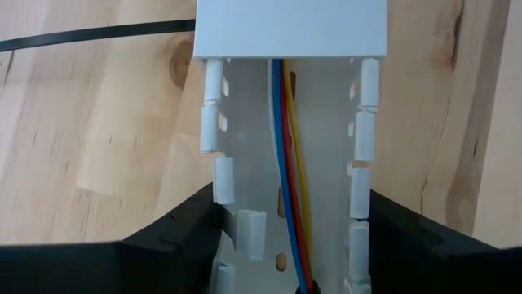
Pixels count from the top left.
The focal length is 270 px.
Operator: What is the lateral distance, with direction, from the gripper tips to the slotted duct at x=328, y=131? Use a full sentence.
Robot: The side-to-side move that centers the gripper on the slotted duct at x=328, y=131 is 15 mm to the right.
